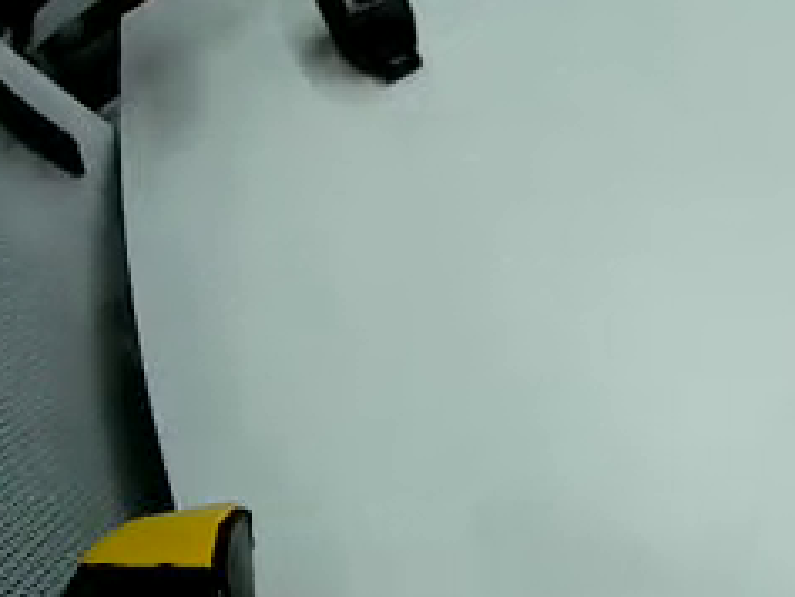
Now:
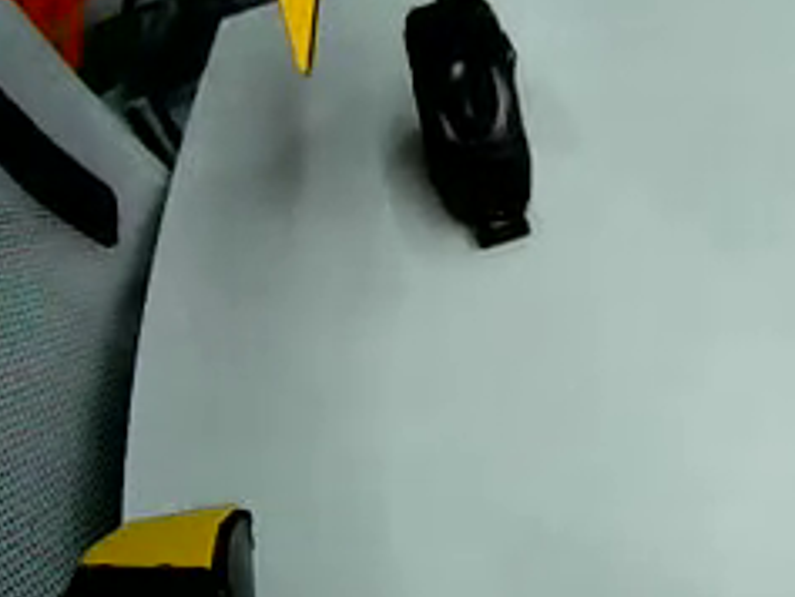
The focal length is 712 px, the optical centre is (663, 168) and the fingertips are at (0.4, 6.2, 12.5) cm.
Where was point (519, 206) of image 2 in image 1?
[410, 47]
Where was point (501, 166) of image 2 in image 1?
[391, 21]
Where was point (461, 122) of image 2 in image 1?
out of view
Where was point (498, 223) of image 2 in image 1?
[397, 60]
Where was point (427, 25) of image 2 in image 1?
out of view
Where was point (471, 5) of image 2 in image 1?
out of view
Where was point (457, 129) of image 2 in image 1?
out of view
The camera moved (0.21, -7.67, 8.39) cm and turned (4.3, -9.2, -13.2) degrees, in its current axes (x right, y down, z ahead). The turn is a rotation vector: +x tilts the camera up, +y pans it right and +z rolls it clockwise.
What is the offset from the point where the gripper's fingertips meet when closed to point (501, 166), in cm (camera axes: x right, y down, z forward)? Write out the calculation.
Same point in image 1: (391, 21)
Lens distortion: too large to triangulate
Estimated depth ≈ 30.6 cm
Right of the camera = (x - centre x) × depth / focal length = (501 - 663) × 30.6 / 712 = -7.0 cm
Down from the camera = (y - centre y) × depth / focal length = (166 - 168) × 30.6 / 712 = -0.1 cm
Offset = (right, down, depth) - fingertips = (-7.0, -0.1, 30.6) - (0.4, 6.2, 12.5) = (-7.4, -6.3, 18.1) cm
Would the fingertips close on that exact spot? no
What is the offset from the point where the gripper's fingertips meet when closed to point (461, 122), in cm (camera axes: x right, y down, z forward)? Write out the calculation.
Same point in image 1: out of view, so can't triangulate
Estimated depth ≈ 29.9 cm
Right of the camera ≈ -8.7 cm
Down from the camera ≈ -2.0 cm
Offset = (right, down, depth) - fingertips = (-8.7, -2.0, 29.9) - (0.4, 6.2, 12.5) = (-9.1, -8.2, 17.4) cm
Would the fingertips close on that exact spot? no
